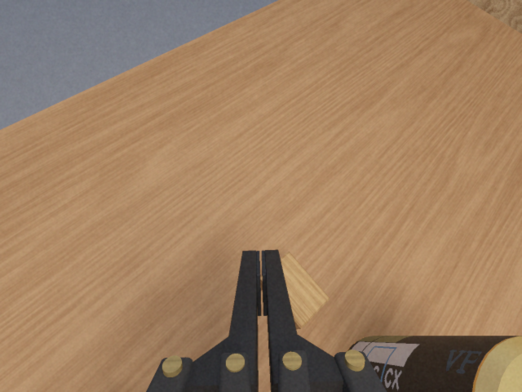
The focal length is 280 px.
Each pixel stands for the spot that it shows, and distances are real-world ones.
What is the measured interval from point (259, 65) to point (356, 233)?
0.213 metres

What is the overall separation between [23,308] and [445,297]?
1.023ft

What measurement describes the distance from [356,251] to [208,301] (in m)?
0.127

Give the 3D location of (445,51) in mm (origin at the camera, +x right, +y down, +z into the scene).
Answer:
(253, -198, 389)

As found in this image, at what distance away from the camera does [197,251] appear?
0.220m

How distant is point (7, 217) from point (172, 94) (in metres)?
0.171

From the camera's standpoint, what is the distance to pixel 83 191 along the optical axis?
22.8 centimetres

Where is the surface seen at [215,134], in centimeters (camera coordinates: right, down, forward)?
(-4.3, -5.9, 27.1)

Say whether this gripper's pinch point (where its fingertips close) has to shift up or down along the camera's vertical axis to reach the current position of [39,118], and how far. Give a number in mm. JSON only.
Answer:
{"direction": "up", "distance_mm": 100}

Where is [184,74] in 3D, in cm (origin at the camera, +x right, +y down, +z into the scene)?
(-8.1, -12.8, 29.9)

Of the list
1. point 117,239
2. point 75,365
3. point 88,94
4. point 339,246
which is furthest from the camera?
point 88,94

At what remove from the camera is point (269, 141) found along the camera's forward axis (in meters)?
0.277

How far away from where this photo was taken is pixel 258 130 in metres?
0.281

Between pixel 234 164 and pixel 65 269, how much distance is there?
0.497ft

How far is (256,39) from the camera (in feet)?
1.123

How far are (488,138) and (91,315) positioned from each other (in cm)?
42.5

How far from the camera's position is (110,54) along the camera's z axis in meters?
1.323

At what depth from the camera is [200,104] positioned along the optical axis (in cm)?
28.5

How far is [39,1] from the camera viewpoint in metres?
1.410

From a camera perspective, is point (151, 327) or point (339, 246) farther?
point (339, 246)

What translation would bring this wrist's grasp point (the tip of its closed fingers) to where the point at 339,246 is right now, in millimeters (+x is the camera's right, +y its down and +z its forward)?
(67, 10, 116)

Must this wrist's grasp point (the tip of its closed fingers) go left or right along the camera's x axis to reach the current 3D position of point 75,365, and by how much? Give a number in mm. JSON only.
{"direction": "left", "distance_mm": 116}

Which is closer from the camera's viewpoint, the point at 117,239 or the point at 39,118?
the point at 117,239

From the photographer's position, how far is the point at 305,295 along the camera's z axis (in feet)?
0.637

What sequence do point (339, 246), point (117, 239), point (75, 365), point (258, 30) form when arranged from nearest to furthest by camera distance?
point (75, 365) → point (117, 239) → point (339, 246) → point (258, 30)

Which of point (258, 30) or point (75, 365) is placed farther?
point (258, 30)

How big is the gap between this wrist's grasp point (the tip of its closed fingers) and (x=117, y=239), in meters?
0.142
